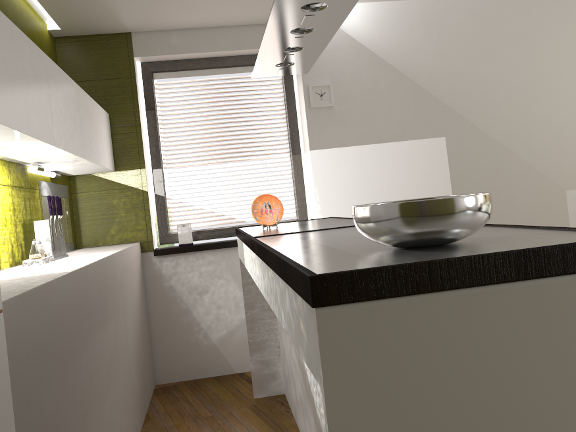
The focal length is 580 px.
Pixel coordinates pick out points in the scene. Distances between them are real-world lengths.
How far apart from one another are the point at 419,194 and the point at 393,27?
1329 millimetres

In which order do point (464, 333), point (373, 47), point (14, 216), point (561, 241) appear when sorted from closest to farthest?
point (464, 333), point (561, 241), point (14, 216), point (373, 47)

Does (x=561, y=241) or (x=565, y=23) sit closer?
(x=561, y=241)

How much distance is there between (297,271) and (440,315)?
27 cm

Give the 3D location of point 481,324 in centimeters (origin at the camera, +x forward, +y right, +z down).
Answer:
(101, 33, 19)

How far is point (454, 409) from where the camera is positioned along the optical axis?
100 centimetres

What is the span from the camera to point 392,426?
0.99 meters

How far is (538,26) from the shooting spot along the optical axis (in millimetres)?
4708

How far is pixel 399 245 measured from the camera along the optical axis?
4.16 feet

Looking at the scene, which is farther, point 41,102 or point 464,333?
point 41,102

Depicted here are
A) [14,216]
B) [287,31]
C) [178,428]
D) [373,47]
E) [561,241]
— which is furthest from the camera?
[373,47]

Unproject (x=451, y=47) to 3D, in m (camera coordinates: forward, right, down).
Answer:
(4.61, 1.30, -1.34)

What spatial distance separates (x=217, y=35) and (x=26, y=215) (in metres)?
2.06

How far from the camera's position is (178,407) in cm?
388

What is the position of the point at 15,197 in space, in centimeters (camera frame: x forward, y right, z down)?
(309, -144, -10)

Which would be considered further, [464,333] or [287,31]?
[287,31]

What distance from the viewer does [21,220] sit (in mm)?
3151

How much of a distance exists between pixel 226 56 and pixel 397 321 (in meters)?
3.99

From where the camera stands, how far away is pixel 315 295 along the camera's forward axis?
97cm

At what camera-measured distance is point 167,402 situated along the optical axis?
4007 millimetres

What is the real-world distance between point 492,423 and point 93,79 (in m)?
4.05

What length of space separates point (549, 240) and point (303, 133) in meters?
3.61

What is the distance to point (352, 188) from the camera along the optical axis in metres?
4.51
